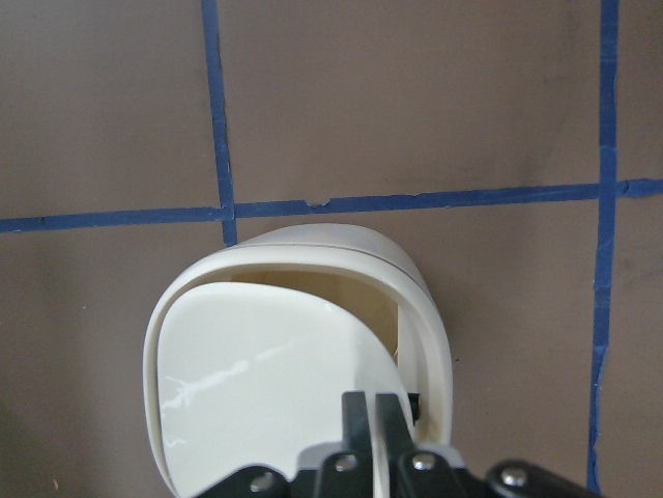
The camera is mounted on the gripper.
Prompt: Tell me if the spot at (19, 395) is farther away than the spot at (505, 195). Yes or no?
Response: Yes.

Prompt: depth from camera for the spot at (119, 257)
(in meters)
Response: It's 0.339 meters away.

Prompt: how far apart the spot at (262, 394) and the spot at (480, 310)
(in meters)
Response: Around 0.179 meters, point to point.

